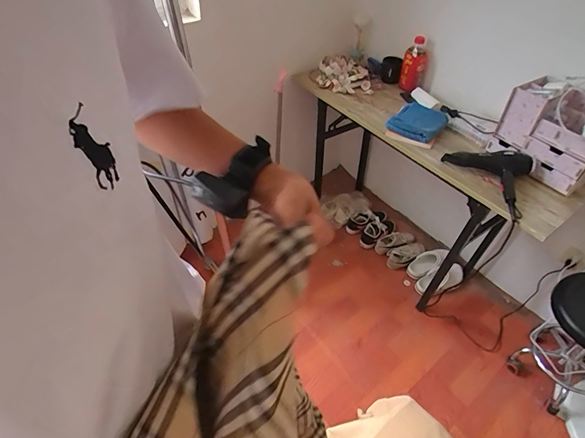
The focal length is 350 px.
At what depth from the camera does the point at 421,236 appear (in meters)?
1.794

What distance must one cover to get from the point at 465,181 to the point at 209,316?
3.256 feet

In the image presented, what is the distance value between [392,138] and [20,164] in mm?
1177

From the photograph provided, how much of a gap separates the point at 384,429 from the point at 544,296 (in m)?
0.990

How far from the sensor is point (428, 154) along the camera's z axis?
1152 millimetres

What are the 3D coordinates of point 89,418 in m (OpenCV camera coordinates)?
(-0.133, 0.132, 0.242)

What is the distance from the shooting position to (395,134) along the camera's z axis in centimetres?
121.0

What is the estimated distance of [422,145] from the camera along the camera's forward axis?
3.830 feet

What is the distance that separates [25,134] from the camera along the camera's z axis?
18.0cm

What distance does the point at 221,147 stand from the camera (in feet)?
1.391

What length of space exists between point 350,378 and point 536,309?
0.860 meters

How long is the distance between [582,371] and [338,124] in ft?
4.447

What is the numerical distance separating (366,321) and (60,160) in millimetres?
1508

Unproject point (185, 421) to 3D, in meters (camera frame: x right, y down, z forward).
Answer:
(-0.092, 0.177, 0.313)

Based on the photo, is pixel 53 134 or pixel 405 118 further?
pixel 405 118

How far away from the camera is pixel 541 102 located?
96.6cm

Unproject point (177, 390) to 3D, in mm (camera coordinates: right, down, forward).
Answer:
(-100, 150, 314)

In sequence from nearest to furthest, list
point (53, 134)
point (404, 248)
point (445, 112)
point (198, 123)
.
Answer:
1. point (53, 134)
2. point (198, 123)
3. point (445, 112)
4. point (404, 248)

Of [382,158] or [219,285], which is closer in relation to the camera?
[219,285]

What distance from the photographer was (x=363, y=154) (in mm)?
1996

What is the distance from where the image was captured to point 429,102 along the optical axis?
1.349 meters

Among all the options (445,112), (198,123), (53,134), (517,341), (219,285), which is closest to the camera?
(53,134)

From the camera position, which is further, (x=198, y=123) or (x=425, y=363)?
(x=425, y=363)
